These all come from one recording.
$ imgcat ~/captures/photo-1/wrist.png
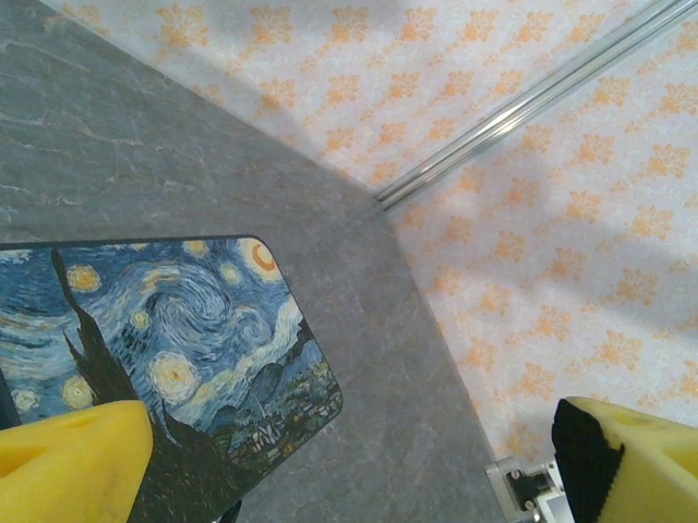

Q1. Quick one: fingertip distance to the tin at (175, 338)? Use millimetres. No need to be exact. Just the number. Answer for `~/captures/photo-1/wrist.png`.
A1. 128

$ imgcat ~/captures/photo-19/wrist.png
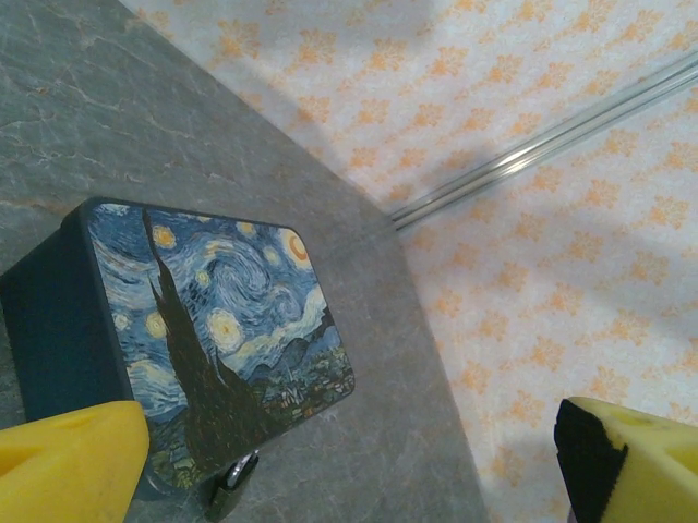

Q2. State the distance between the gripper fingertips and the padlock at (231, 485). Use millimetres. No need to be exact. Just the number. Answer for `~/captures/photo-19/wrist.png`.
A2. 179

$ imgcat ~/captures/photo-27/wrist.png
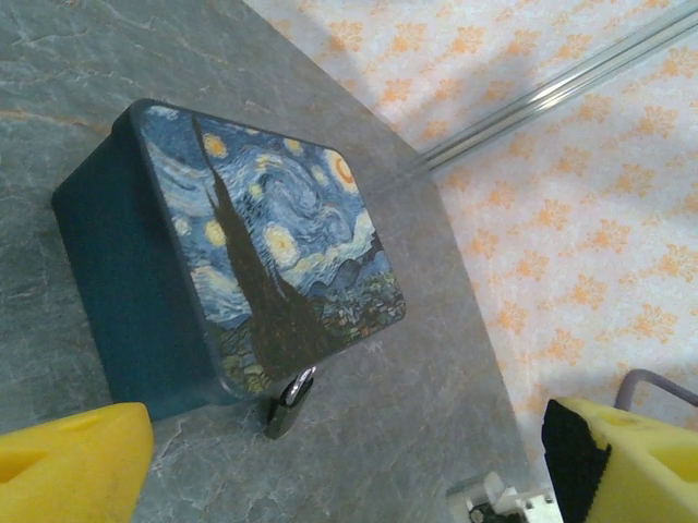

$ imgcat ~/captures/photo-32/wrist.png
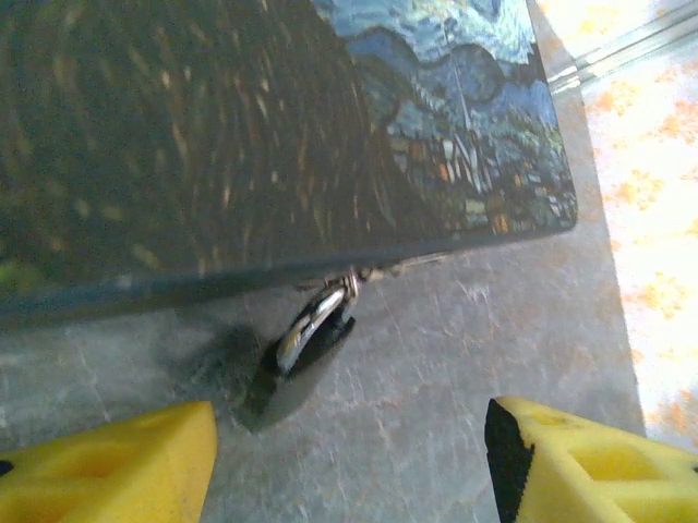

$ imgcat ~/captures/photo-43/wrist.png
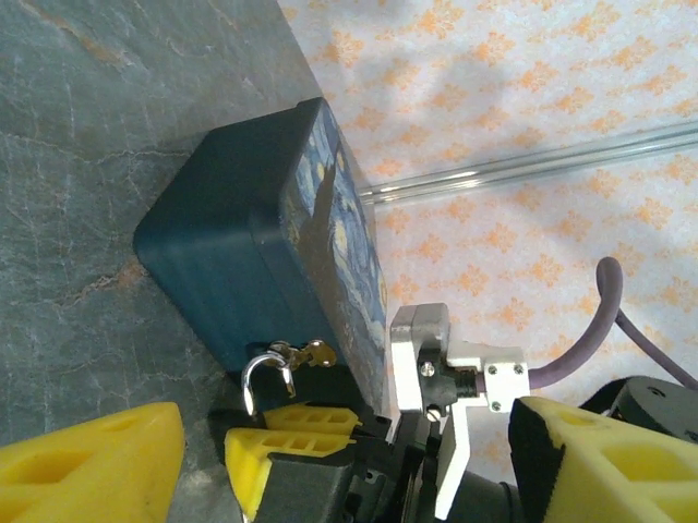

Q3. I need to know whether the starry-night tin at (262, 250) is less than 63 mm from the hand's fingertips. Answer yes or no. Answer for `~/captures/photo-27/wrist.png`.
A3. no

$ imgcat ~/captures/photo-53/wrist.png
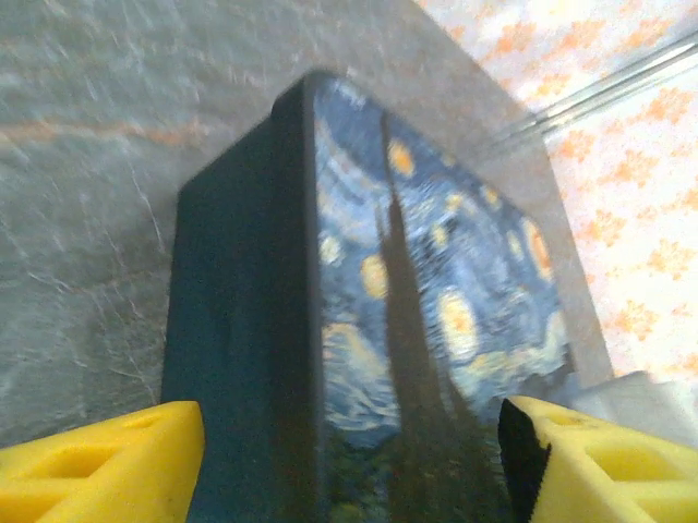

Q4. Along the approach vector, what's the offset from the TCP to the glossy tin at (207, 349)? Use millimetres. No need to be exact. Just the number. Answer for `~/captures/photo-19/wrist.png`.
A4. 94

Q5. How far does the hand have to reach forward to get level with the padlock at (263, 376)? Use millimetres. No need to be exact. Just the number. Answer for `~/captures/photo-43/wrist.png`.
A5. 108

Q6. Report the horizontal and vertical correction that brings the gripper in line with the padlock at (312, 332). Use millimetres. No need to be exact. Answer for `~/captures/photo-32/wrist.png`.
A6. left 8; up 15

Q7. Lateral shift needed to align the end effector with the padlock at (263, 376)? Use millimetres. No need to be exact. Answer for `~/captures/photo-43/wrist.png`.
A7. left 45

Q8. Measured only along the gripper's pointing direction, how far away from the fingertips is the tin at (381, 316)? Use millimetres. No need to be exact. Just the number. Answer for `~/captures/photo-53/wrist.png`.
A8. 21

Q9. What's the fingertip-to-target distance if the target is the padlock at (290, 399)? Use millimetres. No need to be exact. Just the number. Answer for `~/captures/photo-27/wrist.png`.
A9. 151

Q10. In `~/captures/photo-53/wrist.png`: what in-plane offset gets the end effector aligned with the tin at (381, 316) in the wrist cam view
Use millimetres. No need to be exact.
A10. right 8; up 14

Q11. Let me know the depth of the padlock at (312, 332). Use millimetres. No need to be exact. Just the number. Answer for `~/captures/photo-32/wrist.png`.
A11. 98

